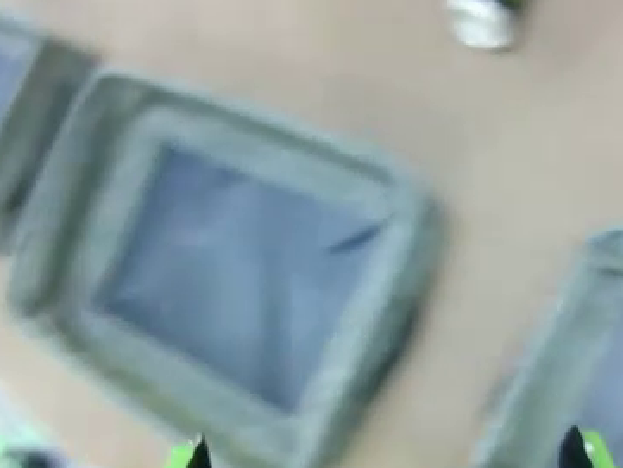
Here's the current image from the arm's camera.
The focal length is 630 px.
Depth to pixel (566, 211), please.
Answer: 40 cm
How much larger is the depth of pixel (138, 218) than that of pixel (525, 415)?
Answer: 16 cm
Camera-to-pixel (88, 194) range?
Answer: 51 cm
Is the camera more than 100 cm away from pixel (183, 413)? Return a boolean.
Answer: False
